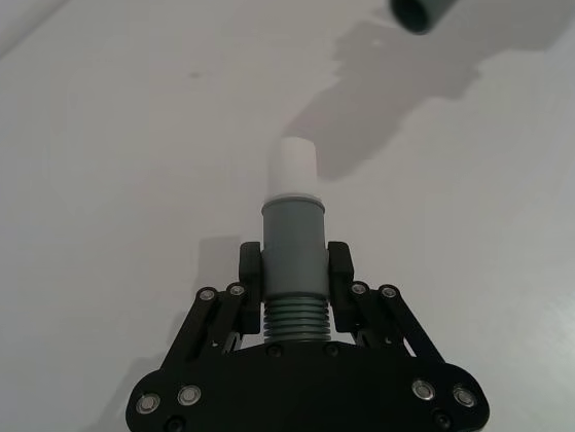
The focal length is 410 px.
### What's the depth to pixel (33, 30)? Measure in millimetres. Number only.
321

### In three-dimensional space, how far apart are the short curved tube at (293, 231) and pixel (27, 201)? Measure in millimetres. Number only.
186

### Say the depth of the short curved tube at (293, 231). Measure in millimetres. Number only.
152

### depth from camera for pixel (400, 181)
Measure in millimetres. Number only.
264

### Pixel (246, 124) is how far from the camera? Measure in millimetres. Number only.
281

### How much distance separates the camera from pixel (27, 201)? Measure in millimetres. Number only.
242

